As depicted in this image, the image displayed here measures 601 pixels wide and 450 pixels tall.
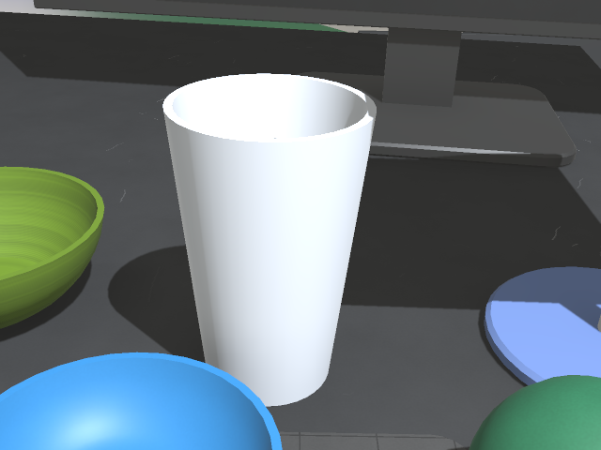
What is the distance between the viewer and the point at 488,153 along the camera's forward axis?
1.584ft

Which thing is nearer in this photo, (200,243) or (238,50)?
(200,243)

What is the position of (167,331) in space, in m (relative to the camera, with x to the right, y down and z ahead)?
(-0.058, 0.047, 0.309)

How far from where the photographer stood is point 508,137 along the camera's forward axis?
506mm

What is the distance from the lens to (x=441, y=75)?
55.2cm

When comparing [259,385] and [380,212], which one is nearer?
[259,385]

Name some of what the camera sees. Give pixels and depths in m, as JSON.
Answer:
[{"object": "cup", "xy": [269, 219], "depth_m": 0.223}]

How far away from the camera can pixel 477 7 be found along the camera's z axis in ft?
1.693

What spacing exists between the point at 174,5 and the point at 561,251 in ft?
1.114

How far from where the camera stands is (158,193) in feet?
1.414

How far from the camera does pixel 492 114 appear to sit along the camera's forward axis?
1.802 ft

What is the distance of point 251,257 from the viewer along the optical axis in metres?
0.231

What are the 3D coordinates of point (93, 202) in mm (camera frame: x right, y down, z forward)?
(-97, -11, 331)

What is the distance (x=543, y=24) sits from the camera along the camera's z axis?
51.7cm

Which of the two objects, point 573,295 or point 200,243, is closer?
point 200,243

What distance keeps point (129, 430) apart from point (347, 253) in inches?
3.86

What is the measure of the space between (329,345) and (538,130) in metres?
0.320
